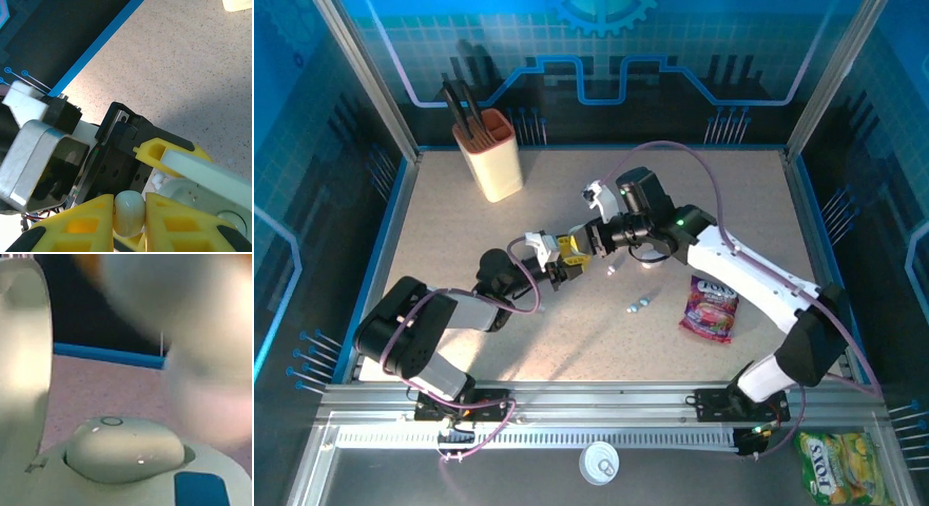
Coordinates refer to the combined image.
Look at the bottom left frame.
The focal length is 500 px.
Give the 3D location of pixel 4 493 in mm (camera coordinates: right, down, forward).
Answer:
(-19, 17, 77)

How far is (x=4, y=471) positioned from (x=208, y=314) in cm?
5.3

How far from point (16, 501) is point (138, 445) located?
0.021 metres

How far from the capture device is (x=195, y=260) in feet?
0.137

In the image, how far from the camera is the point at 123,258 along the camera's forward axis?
4.4cm

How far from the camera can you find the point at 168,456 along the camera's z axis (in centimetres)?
8.2

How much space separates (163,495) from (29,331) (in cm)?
4.1

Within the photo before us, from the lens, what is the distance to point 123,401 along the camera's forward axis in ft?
2.069

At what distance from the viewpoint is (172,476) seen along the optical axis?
8.0 cm

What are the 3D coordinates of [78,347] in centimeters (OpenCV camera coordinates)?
(-8.2, -5.5, 86.7)

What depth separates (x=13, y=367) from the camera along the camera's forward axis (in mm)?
92

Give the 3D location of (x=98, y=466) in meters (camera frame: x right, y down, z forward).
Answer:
(-0.004, 0.013, 0.078)

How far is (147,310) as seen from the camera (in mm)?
45

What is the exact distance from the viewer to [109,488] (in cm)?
7.7

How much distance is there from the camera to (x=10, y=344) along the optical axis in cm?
9.0
